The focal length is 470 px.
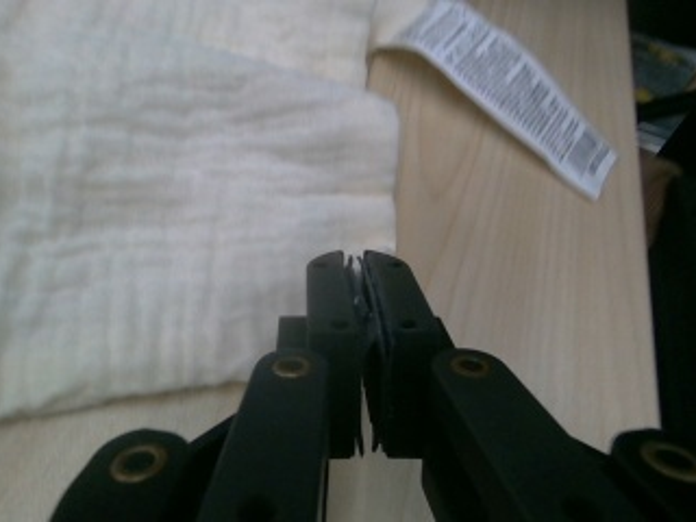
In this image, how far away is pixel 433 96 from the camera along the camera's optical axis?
170 millimetres

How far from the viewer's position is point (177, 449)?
0.06 metres

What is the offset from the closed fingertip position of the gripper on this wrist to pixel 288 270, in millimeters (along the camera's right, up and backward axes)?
(-16, 5, -10)

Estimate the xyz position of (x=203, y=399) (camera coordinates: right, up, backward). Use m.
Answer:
(-0.033, -0.031, -0.105)

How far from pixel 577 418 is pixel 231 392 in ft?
0.29

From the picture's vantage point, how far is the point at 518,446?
0.180ft

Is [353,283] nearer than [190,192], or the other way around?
[353,283]

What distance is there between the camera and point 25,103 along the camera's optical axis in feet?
0.41

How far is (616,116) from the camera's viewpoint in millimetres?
189

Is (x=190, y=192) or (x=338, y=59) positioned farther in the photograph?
(x=338, y=59)

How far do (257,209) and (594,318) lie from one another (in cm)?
10.2

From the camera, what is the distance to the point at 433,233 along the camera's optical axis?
14.2 centimetres

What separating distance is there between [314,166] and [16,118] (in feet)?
0.28

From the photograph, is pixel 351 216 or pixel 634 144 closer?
pixel 351 216

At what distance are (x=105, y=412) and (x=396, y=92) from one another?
134mm

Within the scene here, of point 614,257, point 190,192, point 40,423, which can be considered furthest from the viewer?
point 614,257

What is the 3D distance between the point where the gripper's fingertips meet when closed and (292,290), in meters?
0.02

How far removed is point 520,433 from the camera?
0.06m

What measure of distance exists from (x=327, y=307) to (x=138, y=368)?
51mm

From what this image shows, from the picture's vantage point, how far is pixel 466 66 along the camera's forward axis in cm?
16.8

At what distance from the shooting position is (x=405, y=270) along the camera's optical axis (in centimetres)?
9.5

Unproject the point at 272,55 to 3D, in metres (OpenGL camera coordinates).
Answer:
(-0.026, 0.071, -0.160)

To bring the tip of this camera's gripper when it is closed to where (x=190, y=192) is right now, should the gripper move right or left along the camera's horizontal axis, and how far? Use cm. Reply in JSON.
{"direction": "left", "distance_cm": 4.4}

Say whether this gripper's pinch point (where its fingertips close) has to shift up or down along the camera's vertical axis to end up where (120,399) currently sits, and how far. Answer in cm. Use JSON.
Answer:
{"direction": "down", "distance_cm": 2.3}

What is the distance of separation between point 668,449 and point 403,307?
0.04 metres

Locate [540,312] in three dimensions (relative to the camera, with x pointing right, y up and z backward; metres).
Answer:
(0.054, -0.015, -0.139)

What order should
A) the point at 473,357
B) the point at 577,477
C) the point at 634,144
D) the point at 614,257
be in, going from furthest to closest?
the point at 634,144 > the point at 614,257 > the point at 473,357 > the point at 577,477
